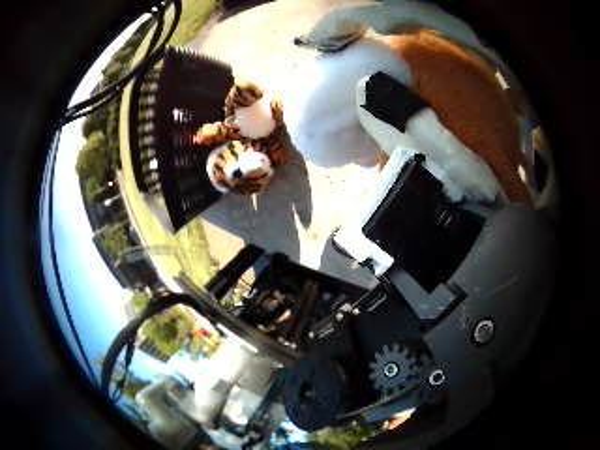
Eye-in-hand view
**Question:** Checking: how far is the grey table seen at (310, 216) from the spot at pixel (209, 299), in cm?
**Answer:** 37.6 cm

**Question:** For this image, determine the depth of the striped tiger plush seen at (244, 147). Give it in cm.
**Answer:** 16.0 cm

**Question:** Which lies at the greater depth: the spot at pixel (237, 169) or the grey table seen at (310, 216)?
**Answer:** The grey table seen at (310, 216)

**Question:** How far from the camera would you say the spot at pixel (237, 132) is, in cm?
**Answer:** 15.4 cm

